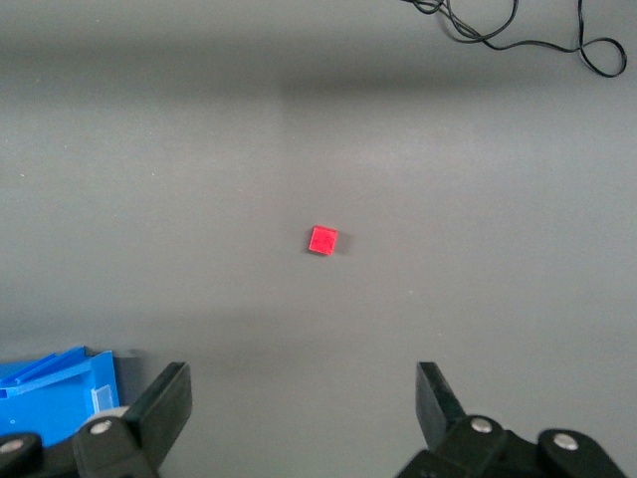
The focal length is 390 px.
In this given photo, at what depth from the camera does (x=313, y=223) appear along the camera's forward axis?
61.9 centimetres

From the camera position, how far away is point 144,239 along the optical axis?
0.630 m

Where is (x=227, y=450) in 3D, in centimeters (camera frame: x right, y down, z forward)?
(-16.3, 36.6, 66.7)

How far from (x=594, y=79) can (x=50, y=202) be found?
0.885 metres

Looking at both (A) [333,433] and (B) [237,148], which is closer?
(B) [237,148]

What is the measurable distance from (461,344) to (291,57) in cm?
53.4

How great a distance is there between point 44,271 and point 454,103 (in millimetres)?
723

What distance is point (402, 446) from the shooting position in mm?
656

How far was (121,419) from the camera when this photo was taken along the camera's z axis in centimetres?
11.3

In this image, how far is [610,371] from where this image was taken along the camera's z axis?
63.2 centimetres

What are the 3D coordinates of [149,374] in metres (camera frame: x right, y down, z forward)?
(-0.293, 0.230, 0.655)

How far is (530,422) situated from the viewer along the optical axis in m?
0.645

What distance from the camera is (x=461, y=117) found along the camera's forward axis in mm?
595

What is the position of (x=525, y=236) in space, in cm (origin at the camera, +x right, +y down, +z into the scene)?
(32.6, -0.6, 61.2)

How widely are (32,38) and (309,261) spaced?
1.836 ft

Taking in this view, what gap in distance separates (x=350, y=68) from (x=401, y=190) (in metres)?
0.205

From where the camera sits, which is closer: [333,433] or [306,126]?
[306,126]

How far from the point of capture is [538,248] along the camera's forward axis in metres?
0.613

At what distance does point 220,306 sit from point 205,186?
0.647 ft

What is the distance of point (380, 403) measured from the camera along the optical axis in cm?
64.9

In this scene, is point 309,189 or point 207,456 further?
point 207,456
